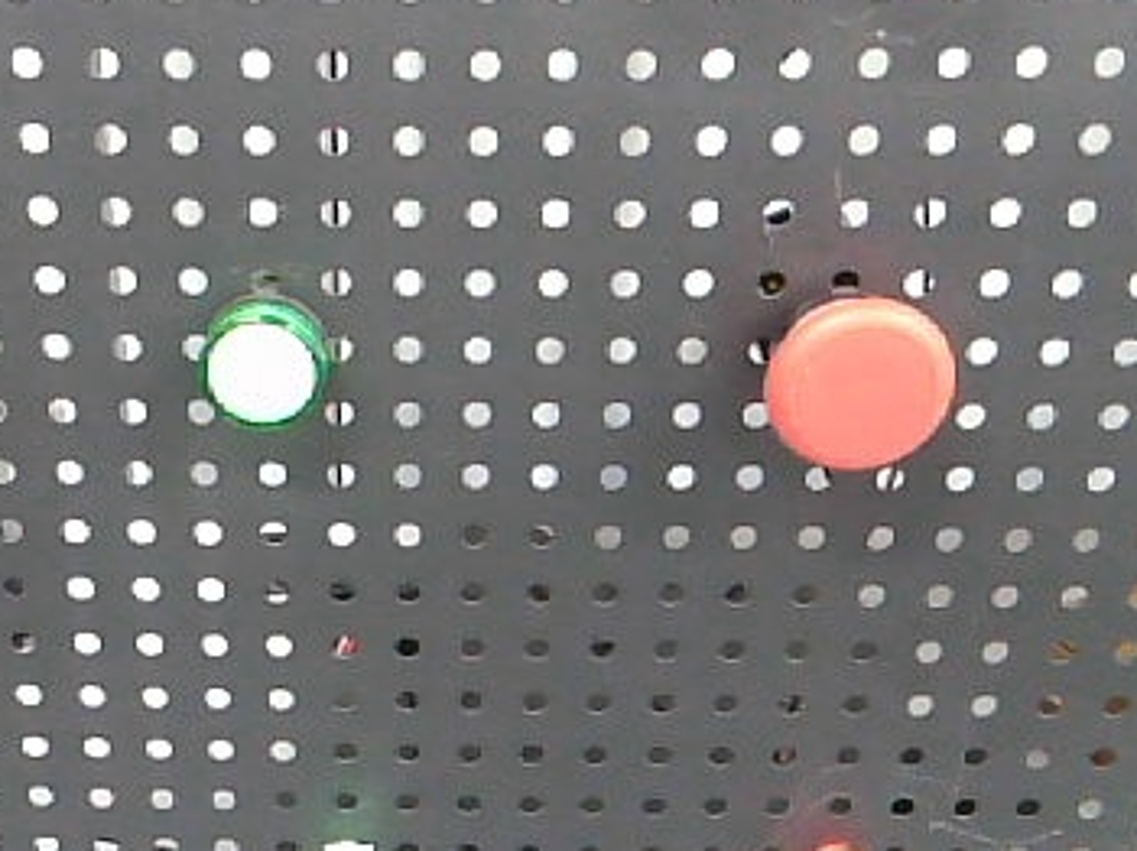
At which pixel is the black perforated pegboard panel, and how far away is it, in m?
(190, 495), 0.374 m
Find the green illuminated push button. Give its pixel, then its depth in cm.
(264, 362), 34.6 cm
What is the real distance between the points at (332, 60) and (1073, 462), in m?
0.191
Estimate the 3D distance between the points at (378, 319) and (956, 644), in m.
0.163
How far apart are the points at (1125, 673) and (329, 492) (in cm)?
20.0
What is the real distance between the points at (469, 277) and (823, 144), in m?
0.079
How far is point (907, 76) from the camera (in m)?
0.329
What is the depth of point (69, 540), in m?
0.381
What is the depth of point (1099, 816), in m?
0.411
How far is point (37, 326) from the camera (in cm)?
35.6
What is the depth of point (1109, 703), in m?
0.396
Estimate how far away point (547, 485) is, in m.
0.371
